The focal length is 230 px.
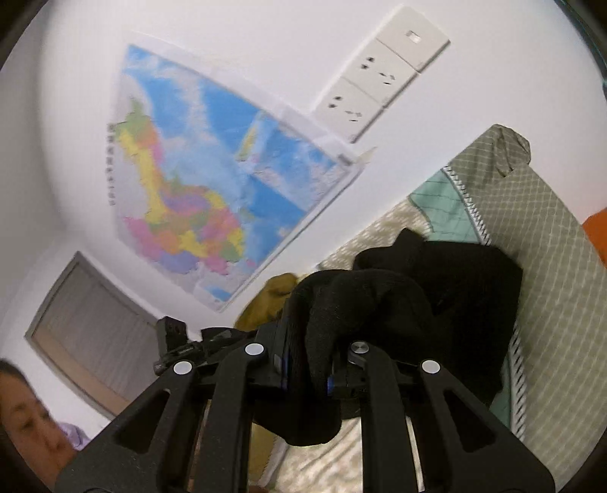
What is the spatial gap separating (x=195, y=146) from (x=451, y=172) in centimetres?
48.6

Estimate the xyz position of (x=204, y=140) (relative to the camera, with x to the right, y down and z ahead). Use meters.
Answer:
(-0.197, -0.208, 0.403)

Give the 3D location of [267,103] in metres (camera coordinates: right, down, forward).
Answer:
(-0.061, -0.237, 0.338)

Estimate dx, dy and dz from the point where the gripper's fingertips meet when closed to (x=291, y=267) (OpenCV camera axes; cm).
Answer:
(-3.3, 1.9, 48.0)

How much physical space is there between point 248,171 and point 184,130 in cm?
16.7

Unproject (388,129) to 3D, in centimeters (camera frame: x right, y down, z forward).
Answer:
(13.5, -18.6, 32.7)

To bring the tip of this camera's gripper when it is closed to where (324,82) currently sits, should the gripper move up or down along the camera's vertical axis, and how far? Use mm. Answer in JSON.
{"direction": "up", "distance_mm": 288}

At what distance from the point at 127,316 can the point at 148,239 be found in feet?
3.119

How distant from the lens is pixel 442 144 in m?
0.312

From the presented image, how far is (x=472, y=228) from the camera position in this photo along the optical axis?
0.274 m

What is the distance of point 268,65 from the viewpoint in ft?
0.950

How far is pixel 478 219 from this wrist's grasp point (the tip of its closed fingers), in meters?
0.287

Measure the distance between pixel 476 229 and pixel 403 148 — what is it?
0.572 ft

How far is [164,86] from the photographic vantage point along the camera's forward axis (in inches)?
12.87

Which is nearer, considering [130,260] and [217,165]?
[217,165]

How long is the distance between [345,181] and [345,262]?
193mm

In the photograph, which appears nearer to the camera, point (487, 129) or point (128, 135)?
point (487, 129)

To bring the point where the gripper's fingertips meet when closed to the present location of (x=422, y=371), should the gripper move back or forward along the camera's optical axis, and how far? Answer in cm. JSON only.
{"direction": "back", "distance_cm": 6.6}

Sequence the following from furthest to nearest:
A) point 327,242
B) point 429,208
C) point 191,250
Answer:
point 191,250
point 327,242
point 429,208

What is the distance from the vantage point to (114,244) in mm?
802

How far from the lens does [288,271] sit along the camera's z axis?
623mm

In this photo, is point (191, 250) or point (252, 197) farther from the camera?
point (191, 250)

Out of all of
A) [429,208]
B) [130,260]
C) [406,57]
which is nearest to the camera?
[406,57]

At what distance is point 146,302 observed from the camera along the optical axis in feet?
3.853

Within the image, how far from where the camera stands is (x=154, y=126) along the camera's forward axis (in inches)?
15.42

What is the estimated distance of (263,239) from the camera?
56.6cm

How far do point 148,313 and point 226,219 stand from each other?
49.30 inches
